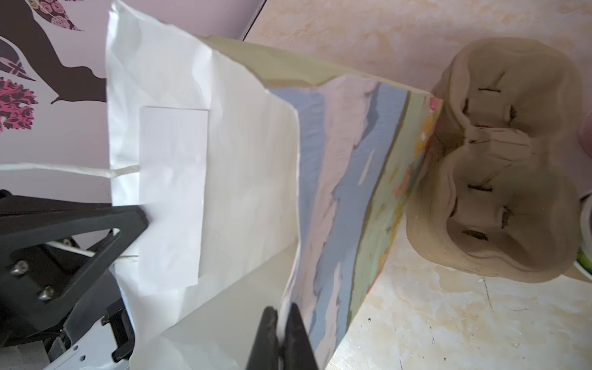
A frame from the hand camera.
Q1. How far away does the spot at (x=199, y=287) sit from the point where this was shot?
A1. About 7.7 in

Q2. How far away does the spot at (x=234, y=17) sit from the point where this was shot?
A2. About 24.0 in

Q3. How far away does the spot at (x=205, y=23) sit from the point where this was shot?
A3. About 22.0 in

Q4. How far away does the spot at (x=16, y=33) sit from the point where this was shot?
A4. About 13.3 in

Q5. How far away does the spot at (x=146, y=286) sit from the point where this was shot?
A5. About 6.7 in

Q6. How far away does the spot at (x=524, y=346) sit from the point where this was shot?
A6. About 11.9 in

